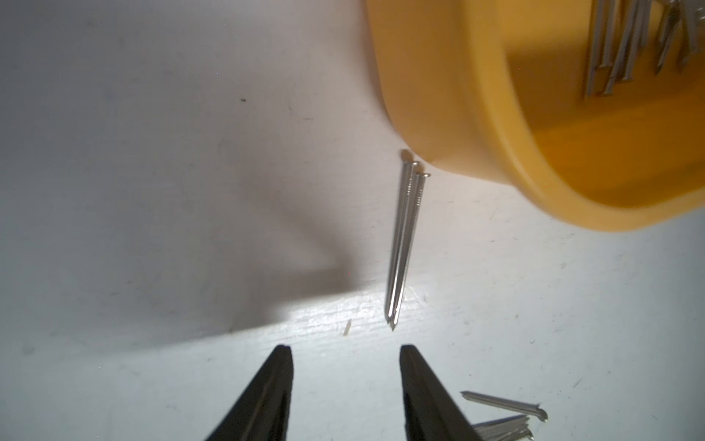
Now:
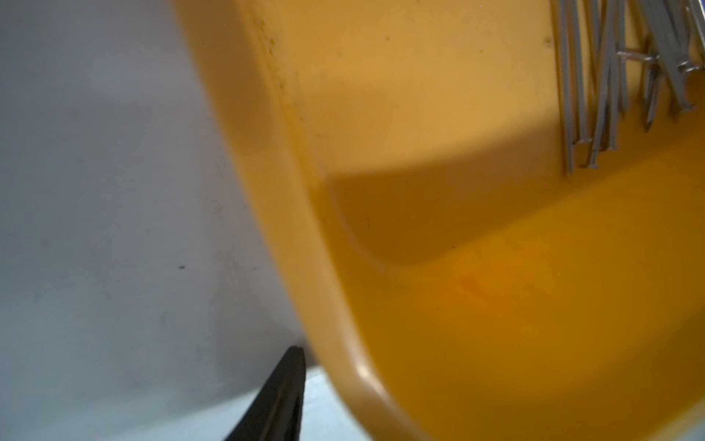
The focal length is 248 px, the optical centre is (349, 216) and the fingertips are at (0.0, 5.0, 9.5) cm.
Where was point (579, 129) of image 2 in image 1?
[602, 55]
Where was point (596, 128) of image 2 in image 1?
[617, 56]
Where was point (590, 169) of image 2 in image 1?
[605, 97]
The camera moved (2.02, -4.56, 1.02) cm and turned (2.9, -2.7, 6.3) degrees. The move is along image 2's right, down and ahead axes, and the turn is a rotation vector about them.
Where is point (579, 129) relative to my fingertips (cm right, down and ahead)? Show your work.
In image 1: (602, 55)
Lens distortion: small
With the camera's turn undone = (602, 55) rotated by (-2.9, 2.7, -6.3) degrees = (598, 38)
Parallax in y = 38 - 129 = -91 px
Pixels from centre = 38 - 216 = -178 px
Depth = (focal length * move down - pixels from centre * move ahead) / parallax = (248 * (-4.56) - (-178) * 1.02) / (-91) = (-1130.88 - (-181.56)) / (-91) = -949.32 / (-91) = 10.4 cm
Right of the camera ≈ 9.7 cm
Down from the camera ≈ -3.4 cm
From the fingertips = (right, down, depth) - fingertips = (9.7, -3.4, 10.4) - (0.0, 5.0, 9.5) = (9.7, -8.4, 0.9) cm
Between the fingers? no
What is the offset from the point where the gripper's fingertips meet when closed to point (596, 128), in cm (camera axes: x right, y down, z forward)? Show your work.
In image 1: (617, 56)
Lens distortion: small
With the camera's turn undone = (617, 56) rotated by (-2.9, 2.7, -6.3) degrees = (614, 36)
Parallax in y = 36 - 128 = -92 px
Pixels from centre = 36 - 216 = -180 px
Depth = (focal length * move down - pixels from centre * move ahead) / parallax = (248 * (-4.56) - (-180) * 1.02) / (-92) = (-1130.88 - (-183.6)) / (-92) = -947.28 / (-92) = 10.3 cm
Right of the camera ≈ 10.4 cm
Down from the camera ≈ -3.4 cm
From the fingertips = (right, down, depth) - fingertips = (10.4, -3.4, 10.3) - (0.0, 5.0, 9.5) = (10.4, -8.4, 0.8) cm
Between the fingers? no
